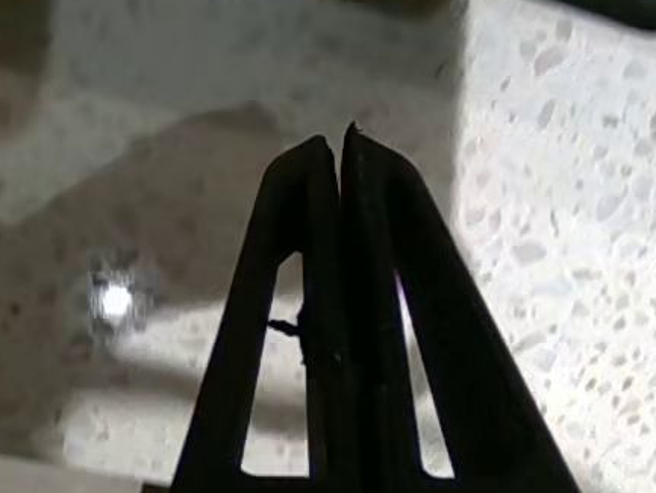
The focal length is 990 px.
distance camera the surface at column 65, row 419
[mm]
173 mm
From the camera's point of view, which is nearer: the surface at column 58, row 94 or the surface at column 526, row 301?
the surface at column 58, row 94
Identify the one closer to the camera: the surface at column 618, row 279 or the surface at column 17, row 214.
the surface at column 17, row 214
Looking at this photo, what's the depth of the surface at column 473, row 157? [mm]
165 mm
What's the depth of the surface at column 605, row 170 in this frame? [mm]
172 mm
